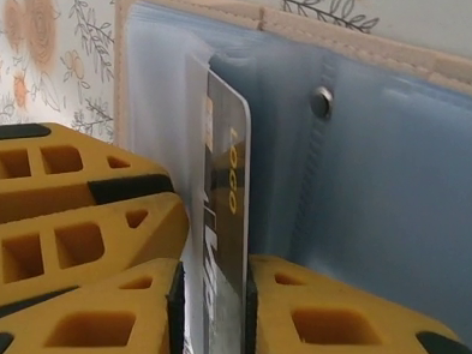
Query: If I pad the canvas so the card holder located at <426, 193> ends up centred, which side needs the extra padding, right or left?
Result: Right.
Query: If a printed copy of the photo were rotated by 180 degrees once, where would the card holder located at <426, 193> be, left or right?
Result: Left.
